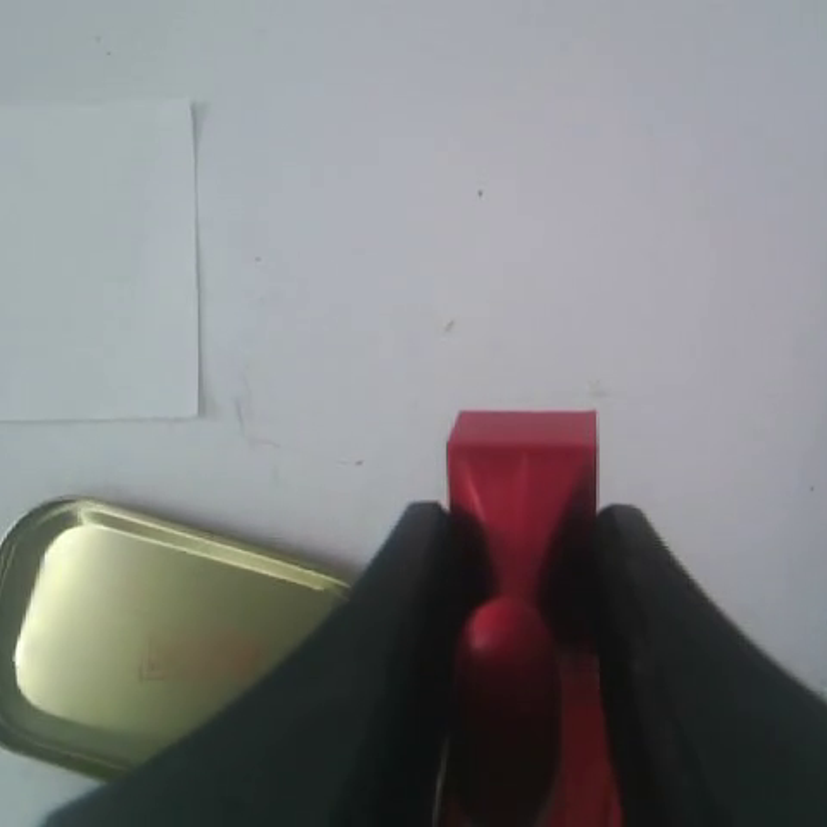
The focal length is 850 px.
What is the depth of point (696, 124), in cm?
28.4
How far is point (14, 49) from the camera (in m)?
0.298
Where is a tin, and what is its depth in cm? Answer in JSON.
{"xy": [124, 624], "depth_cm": 28.3}
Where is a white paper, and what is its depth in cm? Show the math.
Position in the image: (81, 285)
Edge pixels: (81, 107), (81, 419)
Size in pixels = 419 - 107 = 312 px
Real size: about 10.7 cm
Distance from the camera = focal length * real size / size in pixels = 850 * 10.7 / 312 = 29.2 cm
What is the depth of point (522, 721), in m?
0.097
